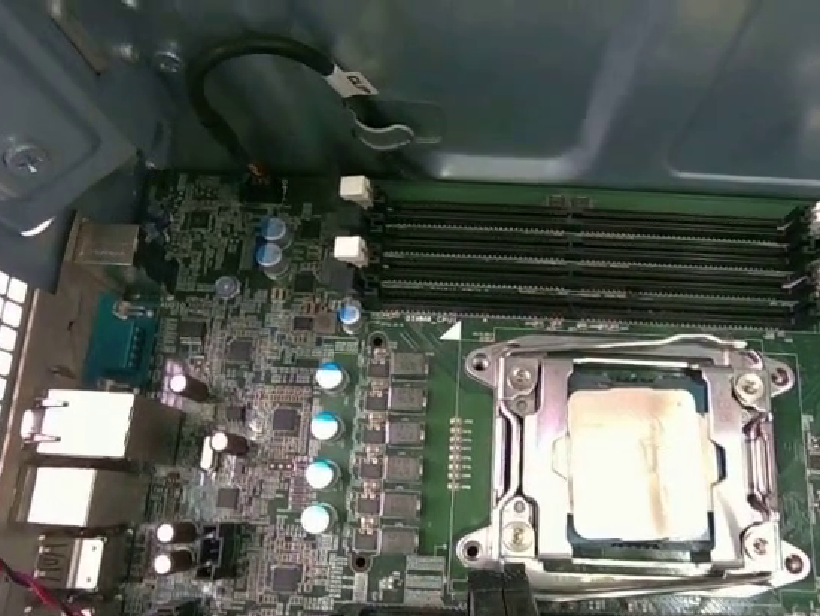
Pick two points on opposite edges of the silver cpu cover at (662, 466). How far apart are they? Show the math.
Real size ≈ 8.3 cm
Opposite edges: (493, 468), (775, 466)
Size in the image = √((775 - 493)² + (468 - 466)²) = 282 px
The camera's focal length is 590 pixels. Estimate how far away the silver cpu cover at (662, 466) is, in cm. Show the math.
Distance = focal length × real size / size in the image = 590 × 8.3 / 282 = 17.4 cm
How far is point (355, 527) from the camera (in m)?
0.172
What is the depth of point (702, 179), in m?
0.193
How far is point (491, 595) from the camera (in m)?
0.139
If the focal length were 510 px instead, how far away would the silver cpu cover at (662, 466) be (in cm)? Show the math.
Distance = focal length × real size / size in the image = 510 × 8.3 / 282 = 15.0 cm
